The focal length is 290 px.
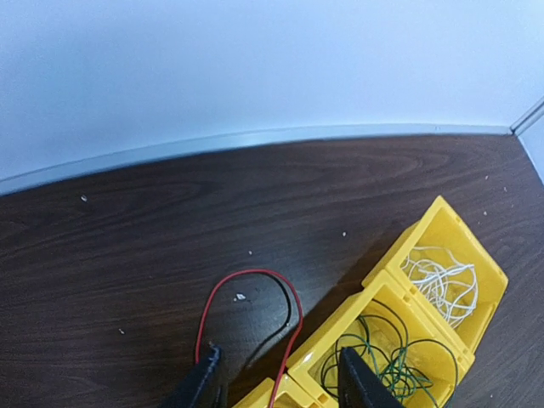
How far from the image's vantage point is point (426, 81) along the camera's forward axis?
14.05 inches

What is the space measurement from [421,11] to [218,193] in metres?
0.32

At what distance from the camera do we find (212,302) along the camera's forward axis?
269 mm

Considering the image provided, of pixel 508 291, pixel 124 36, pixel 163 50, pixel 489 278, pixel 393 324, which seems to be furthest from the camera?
pixel 508 291

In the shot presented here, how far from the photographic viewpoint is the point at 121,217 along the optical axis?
0.28 meters

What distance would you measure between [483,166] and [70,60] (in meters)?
0.64

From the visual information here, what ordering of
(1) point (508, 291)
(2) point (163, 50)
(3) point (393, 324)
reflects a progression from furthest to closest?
1. (1) point (508, 291)
2. (3) point (393, 324)
3. (2) point (163, 50)

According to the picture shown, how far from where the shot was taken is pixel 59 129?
254 millimetres

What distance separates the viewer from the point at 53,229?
0.26m

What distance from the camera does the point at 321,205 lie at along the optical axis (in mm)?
338

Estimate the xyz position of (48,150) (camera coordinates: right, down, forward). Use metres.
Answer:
(-0.288, -0.078, 0.272)

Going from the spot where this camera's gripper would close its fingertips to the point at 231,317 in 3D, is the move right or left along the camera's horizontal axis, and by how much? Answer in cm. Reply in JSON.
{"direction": "left", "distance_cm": 4.8}

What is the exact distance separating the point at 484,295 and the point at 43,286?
51.7 cm

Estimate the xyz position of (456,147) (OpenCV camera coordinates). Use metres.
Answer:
(0.324, -0.120, 0.449)

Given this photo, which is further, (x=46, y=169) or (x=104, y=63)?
(x=46, y=169)

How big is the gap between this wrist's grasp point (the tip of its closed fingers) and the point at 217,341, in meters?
0.19

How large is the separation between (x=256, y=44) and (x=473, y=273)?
34.7 centimetres

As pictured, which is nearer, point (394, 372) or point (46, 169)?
point (394, 372)

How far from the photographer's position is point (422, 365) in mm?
248

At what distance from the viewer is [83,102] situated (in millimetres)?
238

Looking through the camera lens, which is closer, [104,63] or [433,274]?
[104,63]

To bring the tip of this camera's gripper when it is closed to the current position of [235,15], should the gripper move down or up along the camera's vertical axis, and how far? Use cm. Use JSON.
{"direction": "up", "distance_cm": 23.0}

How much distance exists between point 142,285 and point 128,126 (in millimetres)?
182

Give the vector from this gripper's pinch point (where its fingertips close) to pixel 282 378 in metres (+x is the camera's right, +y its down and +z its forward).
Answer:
(0.001, 0.066, 0.089)

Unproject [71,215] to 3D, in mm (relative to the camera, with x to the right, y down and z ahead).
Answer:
(-238, 3, 270)

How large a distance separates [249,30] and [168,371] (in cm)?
33.3

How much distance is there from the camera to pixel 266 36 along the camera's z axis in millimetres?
244
